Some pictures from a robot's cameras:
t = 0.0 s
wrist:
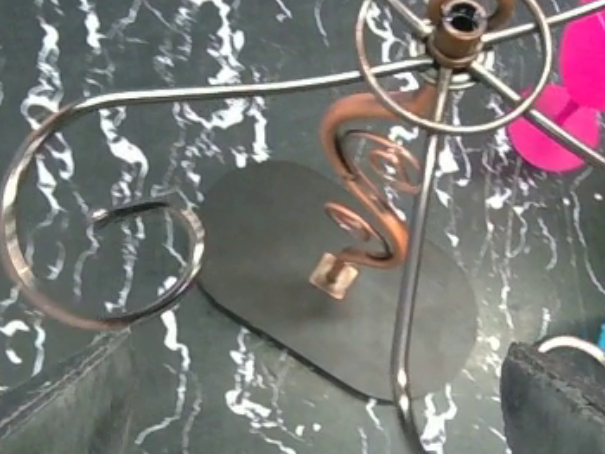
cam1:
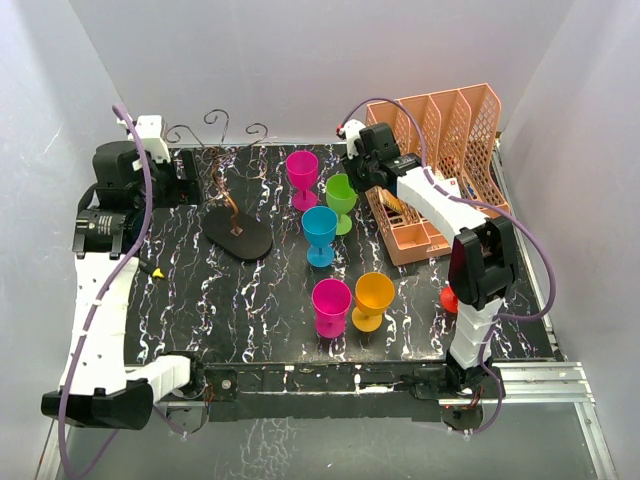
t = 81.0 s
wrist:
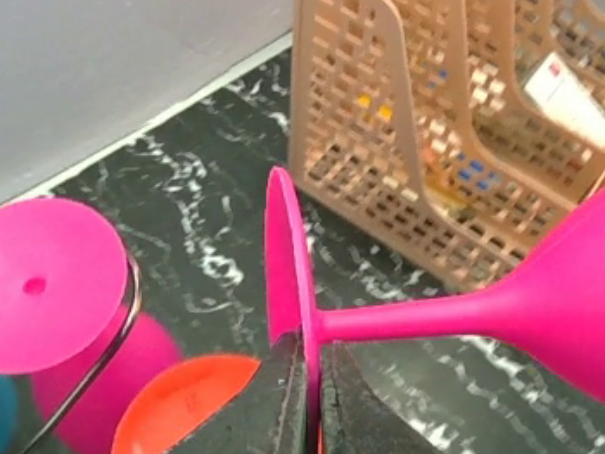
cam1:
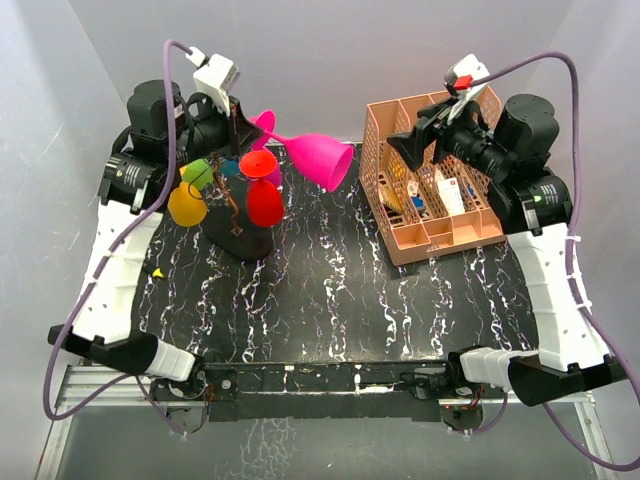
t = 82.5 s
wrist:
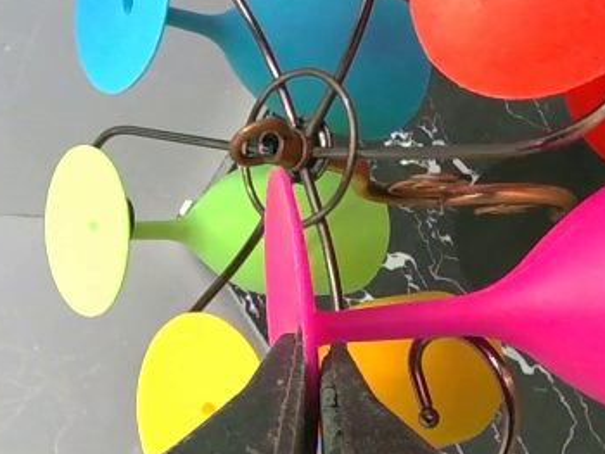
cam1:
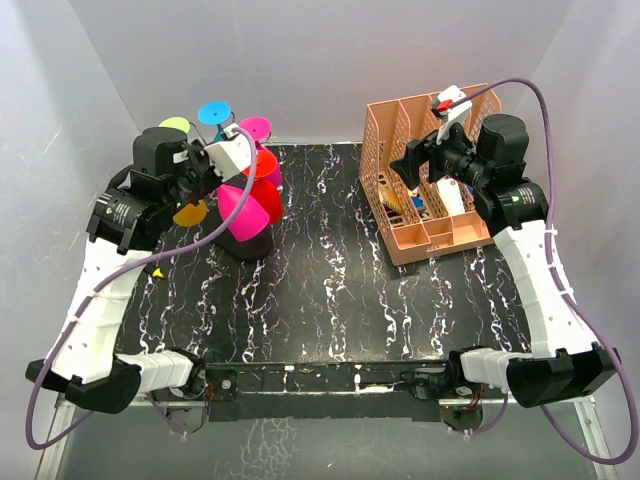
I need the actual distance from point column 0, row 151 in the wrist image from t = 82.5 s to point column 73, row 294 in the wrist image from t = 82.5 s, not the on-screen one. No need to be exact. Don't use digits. Fifteen inches.
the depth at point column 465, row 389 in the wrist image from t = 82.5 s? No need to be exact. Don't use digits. Thirteen inches.
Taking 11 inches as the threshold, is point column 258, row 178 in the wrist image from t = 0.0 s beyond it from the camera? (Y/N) Y.
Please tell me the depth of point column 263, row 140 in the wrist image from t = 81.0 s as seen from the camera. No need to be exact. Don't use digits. Twenty-nine inches.
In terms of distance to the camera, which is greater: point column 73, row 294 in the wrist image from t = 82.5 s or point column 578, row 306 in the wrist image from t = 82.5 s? Point column 73, row 294 in the wrist image from t = 82.5 s.
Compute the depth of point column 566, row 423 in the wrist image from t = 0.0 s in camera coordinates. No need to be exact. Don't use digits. Four inches.
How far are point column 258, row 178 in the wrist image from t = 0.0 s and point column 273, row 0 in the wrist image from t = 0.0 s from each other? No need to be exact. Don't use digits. Six inches.
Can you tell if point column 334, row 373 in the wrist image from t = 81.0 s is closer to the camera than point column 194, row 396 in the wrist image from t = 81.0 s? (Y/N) Y.
